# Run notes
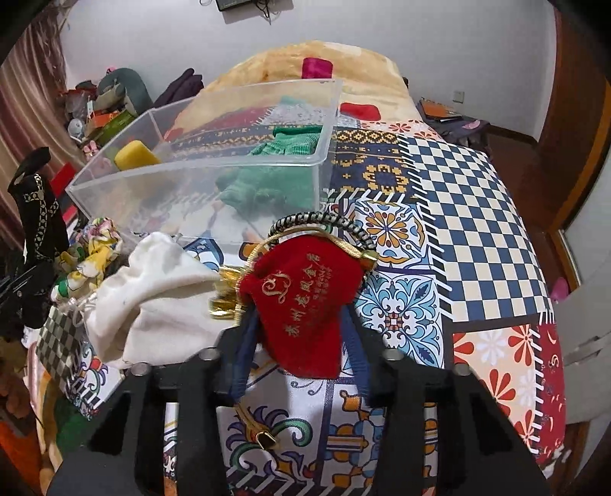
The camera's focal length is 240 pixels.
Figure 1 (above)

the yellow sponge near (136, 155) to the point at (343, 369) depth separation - 62mm.
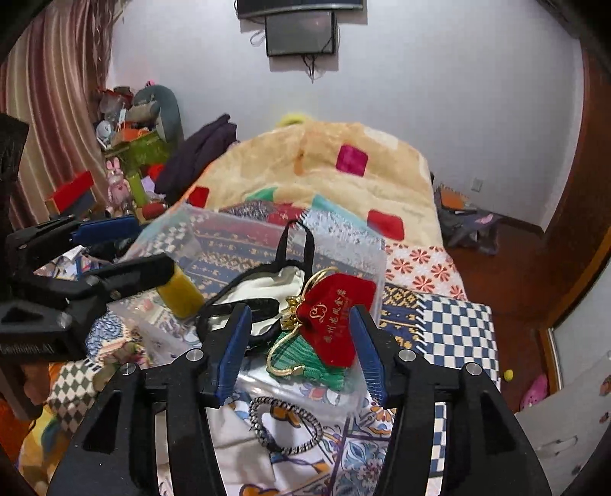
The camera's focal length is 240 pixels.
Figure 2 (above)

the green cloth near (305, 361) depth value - 191mm.
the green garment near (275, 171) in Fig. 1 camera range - 106mm.
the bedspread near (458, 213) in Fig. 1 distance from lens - 164mm.
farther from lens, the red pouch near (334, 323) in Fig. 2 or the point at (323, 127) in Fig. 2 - The point at (323, 127) in Fig. 2.
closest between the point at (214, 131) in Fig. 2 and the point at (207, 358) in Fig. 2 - The point at (207, 358) in Fig. 2.
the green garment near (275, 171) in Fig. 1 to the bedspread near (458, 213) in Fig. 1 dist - 157mm.
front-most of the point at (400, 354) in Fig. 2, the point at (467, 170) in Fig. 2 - The point at (400, 354) in Fig. 2.
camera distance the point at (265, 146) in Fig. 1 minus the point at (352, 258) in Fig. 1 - 72mm.
